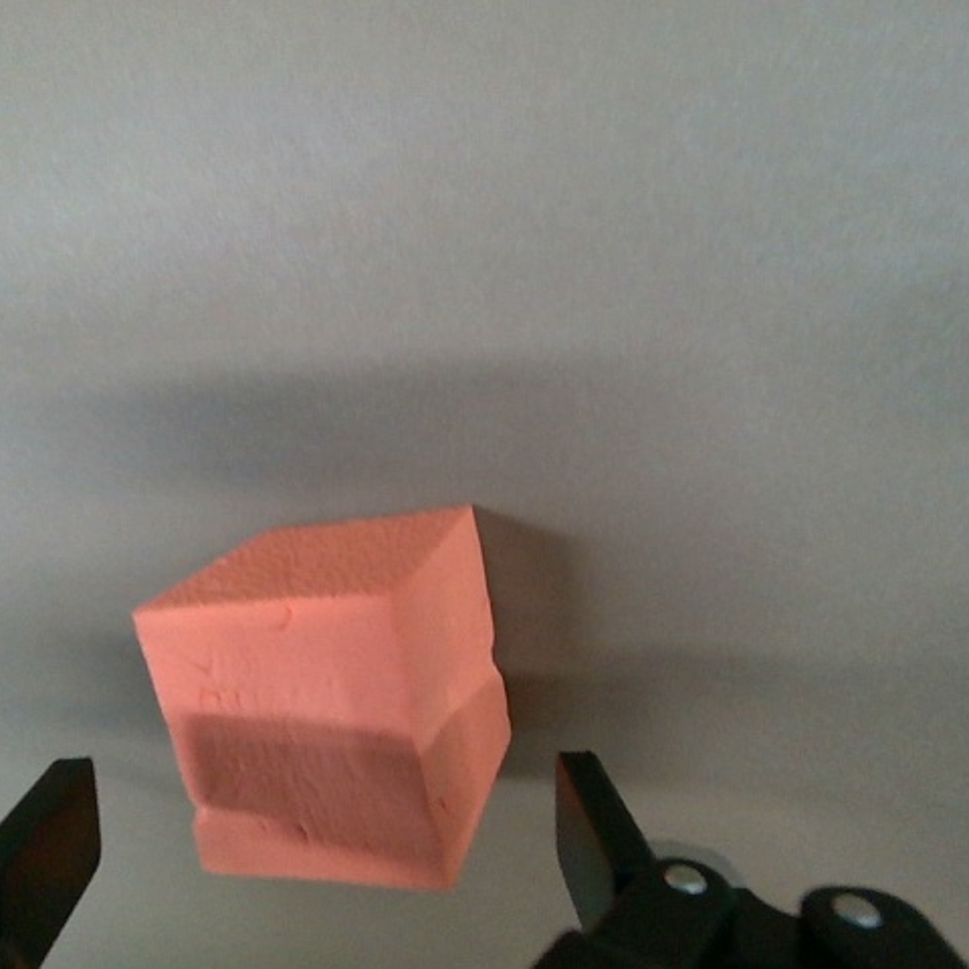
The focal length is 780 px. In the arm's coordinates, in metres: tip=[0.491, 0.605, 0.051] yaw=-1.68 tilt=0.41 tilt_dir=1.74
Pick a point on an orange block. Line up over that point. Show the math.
Orange block: at (336, 697)
Where the gripper would land: (329, 772)
Gap right in the picture ≈ 0.009 m
Gap up in the picture ≈ 0.027 m
Picture right, in the arm's axes = (cos(yaw), sin(yaw)) = (cos(-1.68), sin(-1.68)) = (-0.109, -0.994)
Picture up, in the arm's axes = (-sin(yaw), cos(yaw)) = (0.994, -0.109)
Move = gap right × picture right + gap up × picture up = 0.009 × (-0.109, -0.994) + 0.027 × (0.994, -0.109) = (0.026, -0.012) m
Target = tip + move = (0.491, 0.605) + (0.026, -0.012) = (0.517, 0.593) m
Distance to move = √(0.026² + (-0.012)²) = 0.029 m
Already lined up (within 0.02 m)? 0.029 ≥ 0.02, so no
